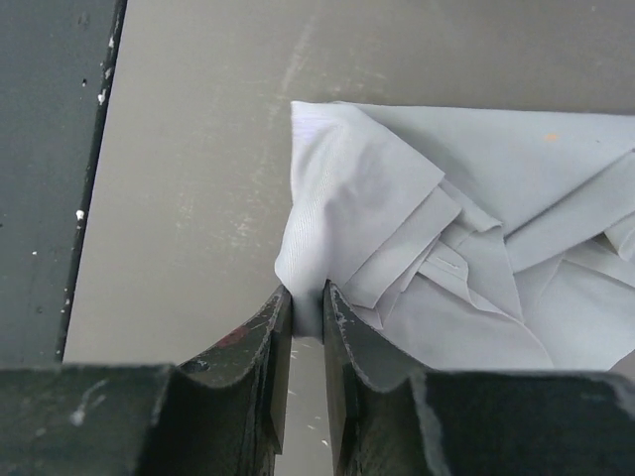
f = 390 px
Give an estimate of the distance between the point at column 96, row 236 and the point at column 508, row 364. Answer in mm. That's roughly 189 mm.
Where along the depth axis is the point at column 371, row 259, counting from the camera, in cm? I'd say 14.6 cm.
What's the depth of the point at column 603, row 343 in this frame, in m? Close to 0.150 m.
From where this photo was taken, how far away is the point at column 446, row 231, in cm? Its depth is about 14.1 cm.
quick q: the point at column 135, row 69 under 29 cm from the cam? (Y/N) Y.
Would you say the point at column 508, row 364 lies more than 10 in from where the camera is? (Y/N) N.
